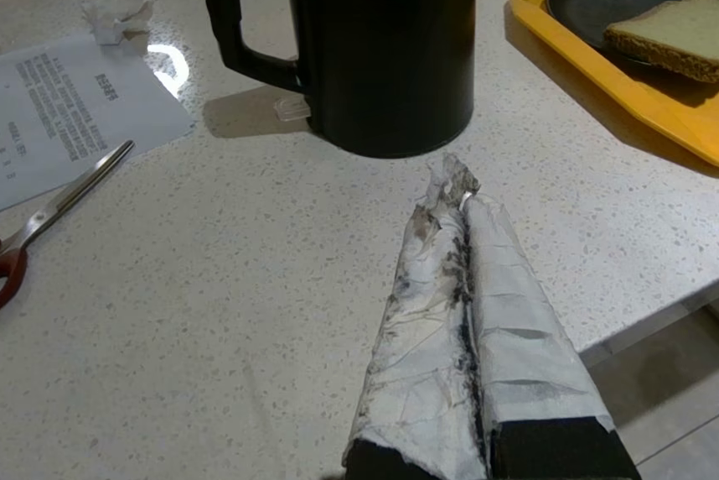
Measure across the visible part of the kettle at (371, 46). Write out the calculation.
Actual span: about 17.8 cm
Edges: (218, 46), (473, 46)
Apparent span = 473 - 218 = 255 px
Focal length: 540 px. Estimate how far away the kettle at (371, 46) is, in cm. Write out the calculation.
Depth = focal length * actual span / apparent span = 540 * 17.8 / 255 = 37.7 cm
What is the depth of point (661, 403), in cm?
117.3
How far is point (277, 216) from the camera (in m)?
0.391
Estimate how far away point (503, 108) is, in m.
0.461
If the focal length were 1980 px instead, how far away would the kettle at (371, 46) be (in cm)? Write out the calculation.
Depth = focal length * actual span / apparent span = 1980 * 17.8 / 255 = 138.2 cm
